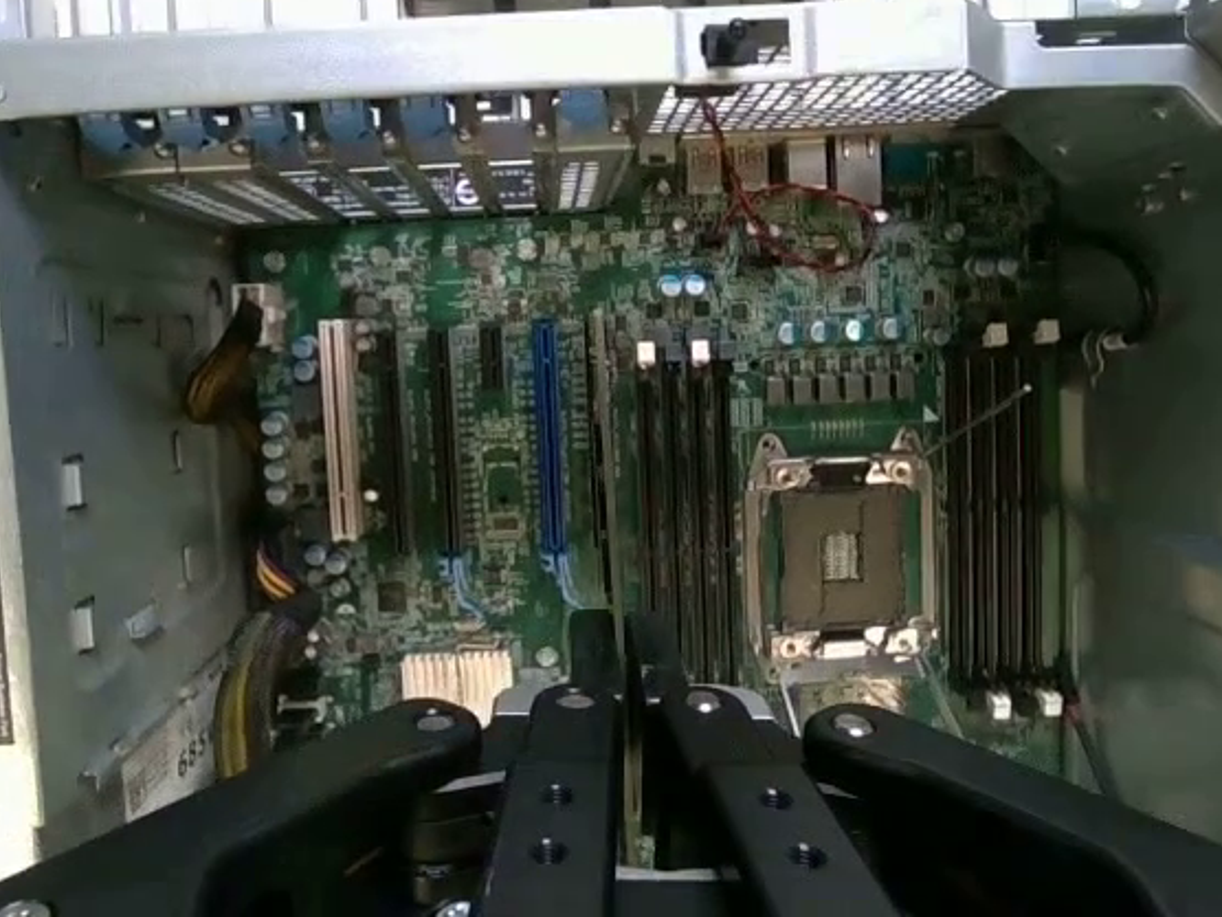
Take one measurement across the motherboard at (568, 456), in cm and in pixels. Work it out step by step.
Actual size ~ 32.2 cm
Edges: (262, 460), (1057, 452)
Size in the image = sqrt((1057 - 262)**2 + (460 - 452)**2) = 795 px
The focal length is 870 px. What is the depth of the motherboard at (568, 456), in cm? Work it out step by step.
Depth = focal length * actual size / size in the image = 870 * 32.2 / 795 = 35.2 cm
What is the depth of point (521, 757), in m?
0.10
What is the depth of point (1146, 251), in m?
0.29
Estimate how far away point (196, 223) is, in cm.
31.2
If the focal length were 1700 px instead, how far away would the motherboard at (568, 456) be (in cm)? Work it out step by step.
Depth = focal length * actual size / size in the image = 1700 * 32.2 / 795 = 68.9 cm
